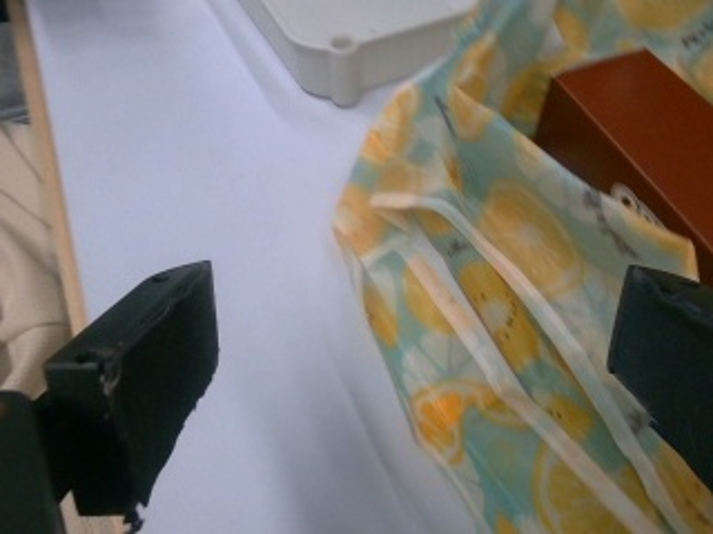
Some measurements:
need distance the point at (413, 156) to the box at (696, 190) ~4.5in
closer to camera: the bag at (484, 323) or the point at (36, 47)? the bag at (484, 323)
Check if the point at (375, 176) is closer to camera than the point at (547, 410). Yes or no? no
